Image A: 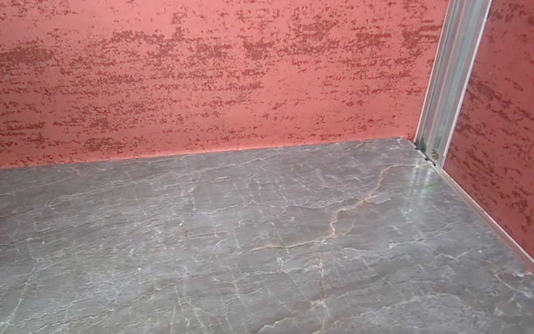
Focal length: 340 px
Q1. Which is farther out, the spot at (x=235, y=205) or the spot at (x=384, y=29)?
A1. the spot at (x=384, y=29)

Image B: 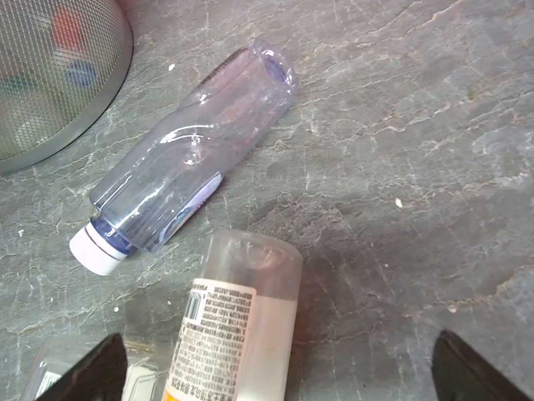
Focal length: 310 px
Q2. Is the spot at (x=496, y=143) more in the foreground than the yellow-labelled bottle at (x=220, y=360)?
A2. no

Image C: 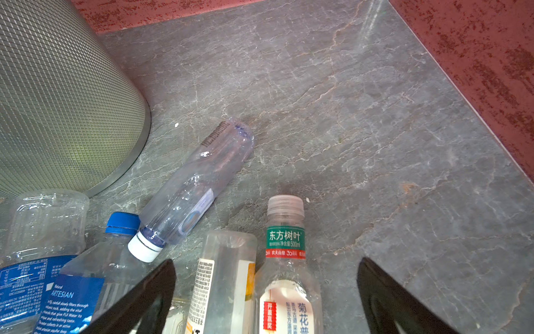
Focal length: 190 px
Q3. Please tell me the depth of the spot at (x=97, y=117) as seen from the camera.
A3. 22.8 cm

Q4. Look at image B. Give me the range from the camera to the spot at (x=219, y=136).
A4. 20.5 cm

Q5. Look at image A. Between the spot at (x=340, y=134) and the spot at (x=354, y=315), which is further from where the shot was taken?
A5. the spot at (x=340, y=134)

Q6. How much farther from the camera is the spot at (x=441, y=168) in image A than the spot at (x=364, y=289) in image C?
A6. 41.1 cm

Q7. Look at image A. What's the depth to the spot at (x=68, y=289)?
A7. 26.3 cm

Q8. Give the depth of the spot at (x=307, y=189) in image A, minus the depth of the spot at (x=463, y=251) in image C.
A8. 16.8 cm

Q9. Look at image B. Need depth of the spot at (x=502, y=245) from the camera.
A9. 18.9 cm

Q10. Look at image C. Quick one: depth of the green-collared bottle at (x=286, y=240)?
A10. 18.3 cm

